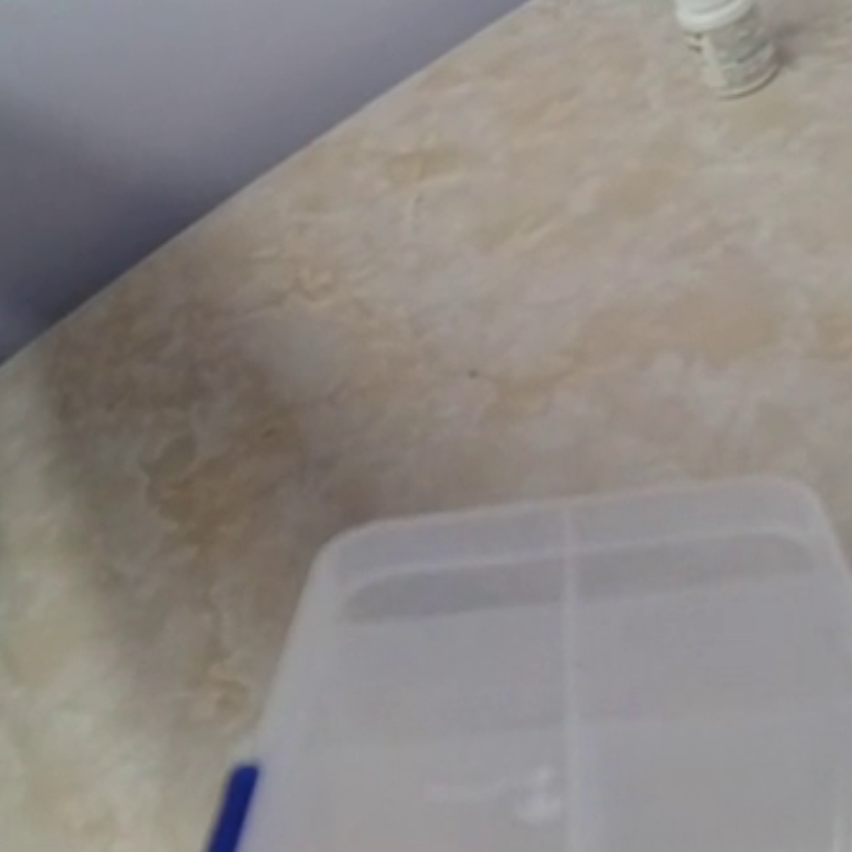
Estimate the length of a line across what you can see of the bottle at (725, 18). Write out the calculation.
True size ≈ 3.2 cm
Endpoints: (687, 35), (757, 5)
Size in the image = √((757 − 687)² + (35 − 5)²) = 76 px
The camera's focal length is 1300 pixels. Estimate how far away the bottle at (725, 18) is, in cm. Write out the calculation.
Depth = focal length × true size ÷ size in the image = 1300 × 3.2 ÷ 76 = 54.7 cm
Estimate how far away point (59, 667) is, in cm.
47.9
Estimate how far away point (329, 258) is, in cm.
58.8
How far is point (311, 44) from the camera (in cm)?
69.4
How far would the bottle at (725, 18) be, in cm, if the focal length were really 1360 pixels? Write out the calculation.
Depth = focal length × true size ÷ size in the image = 1360 × 3.2 ÷ 76 = 57.3 cm
